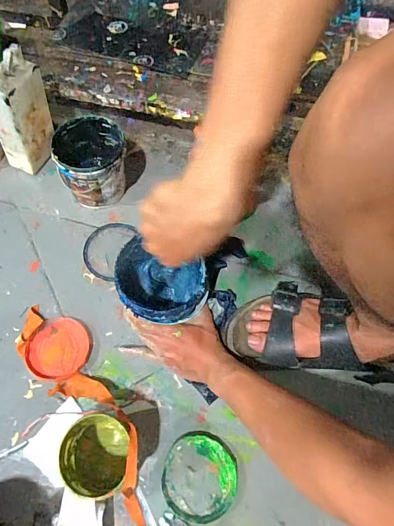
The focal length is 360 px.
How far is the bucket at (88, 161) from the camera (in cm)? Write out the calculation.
Edge pixels: (88, 115), (88, 207)
True size ≈ 17.1 cm
Size in pixels = 207 − 115 = 92 px
Depth = focal length × true size ÷ size in pixels = 360 × 17.1 ÷ 92 = 66.9 cm
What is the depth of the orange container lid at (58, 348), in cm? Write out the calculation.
Edge pixels: (25, 348), (92, 348)
True size ≈ 10.5 cm
Size in pixels = 92 − 25 = 67 px
Depth = focal length × true size ÷ size in pixels = 360 × 10.5 ÷ 67 = 56.4 cm
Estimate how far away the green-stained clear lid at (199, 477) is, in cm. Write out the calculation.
Edge pixels: (199, 430), (199, 524)
True size ≈ 12.7 cm
Size in pixels = 524 − 430 = 94 px
Depth = focal length × true size ÷ size in pixels = 360 × 12.7 ÷ 94 = 48.6 cm
